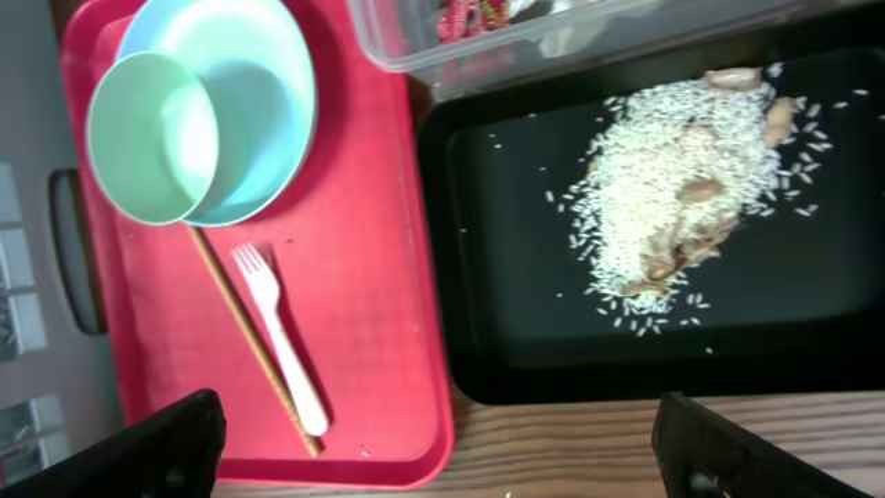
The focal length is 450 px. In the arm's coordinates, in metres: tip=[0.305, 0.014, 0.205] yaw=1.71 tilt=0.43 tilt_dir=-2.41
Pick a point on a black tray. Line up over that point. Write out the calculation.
Black tray: at (794, 282)
Going straight down, the gripper lands at: (518, 278)
Error right in the picture ≈ 0.159 m
Error up in the picture ≈ 0.005 m
Picture right, in the arm's axes = (cos(yaw), sin(yaw)) = (cos(1.71), sin(1.71)) = (-0.139, 0.990)
Picture up, in the arm's axes = (-sin(yaw), cos(yaw)) = (-0.990, -0.139)
Move = error right × picture right + error up × picture up = 0.159 × (-0.139, 0.990) + 0.005 × (-0.990, -0.139) = (-0.027, 0.157) m
Target = tip + move = (0.305, 0.014) + (-0.027, 0.157) = (0.278, 0.171) m
Length of the move = √((-0.027)² + 0.157²) = 0.159 m
Lined up to begin with (within 0.02 m)? 0.159 ≥ 0.02, so no
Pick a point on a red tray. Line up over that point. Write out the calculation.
Red tray: at (342, 227)
Going straight down, the gripper lands at: (518, 278)
Error right in the picture ≈ -0.129 m
Error up in the picture ≈ 0.032 m
Picture right, in the arm's axes = (cos(yaw), sin(yaw)) = (cos(1.71), sin(1.71)) = (-0.139, 0.990)
Picture up, in the arm's axes = (-sin(yaw), cos(yaw)) = (-0.990, -0.139)
Move = error right × picture right + error up × picture up = -0.129 × (-0.139, 0.990) + 0.032 × (-0.990, -0.139) = (-0.014, -0.132) m
Target = tip + move = (0.305, 0.014) + (-0.014, -0.132) = (0.291, -0.118) m
Length of the move = √((-0.014)² + (-0.132)²) = 0.133 m
Lined up to begin with (within 0.02 m)? 0.133 ≥ 0.02, so no
